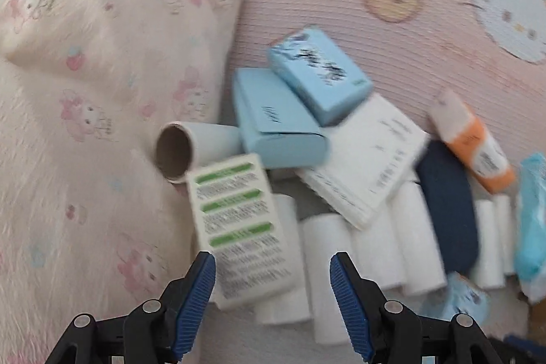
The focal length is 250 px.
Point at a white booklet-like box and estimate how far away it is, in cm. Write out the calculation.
Location: (372, 157)
Edge pixels: (329, 128), (398, 187)
Apparent size = √((398 - 329)² + (187 - 128)²) = 91 px
True size ≈ 7.7 cm
Distance = focal length · true size / apparent size = 250 · 7.7 / 91 = 21.2 cm
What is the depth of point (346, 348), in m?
0.179
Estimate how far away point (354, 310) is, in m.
0.080
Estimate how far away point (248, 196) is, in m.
0.148
